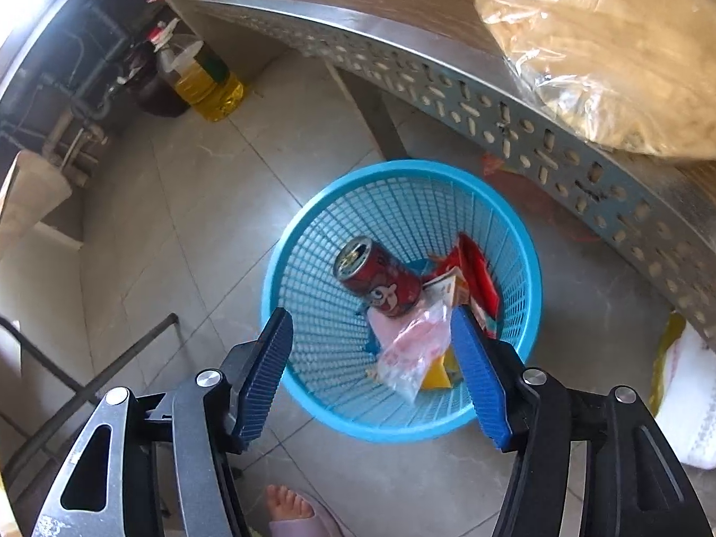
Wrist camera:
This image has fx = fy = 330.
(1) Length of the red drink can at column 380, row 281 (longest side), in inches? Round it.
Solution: 4 inches
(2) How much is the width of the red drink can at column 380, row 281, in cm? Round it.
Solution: 6 centimetres
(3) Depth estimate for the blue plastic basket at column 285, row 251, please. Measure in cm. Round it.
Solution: 33 centimetres
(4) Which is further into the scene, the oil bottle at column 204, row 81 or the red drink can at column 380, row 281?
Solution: the oil bottle
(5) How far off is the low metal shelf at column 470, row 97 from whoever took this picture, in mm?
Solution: 155 millimetres
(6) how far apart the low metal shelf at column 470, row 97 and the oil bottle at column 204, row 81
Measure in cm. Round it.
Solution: 88 centimetres
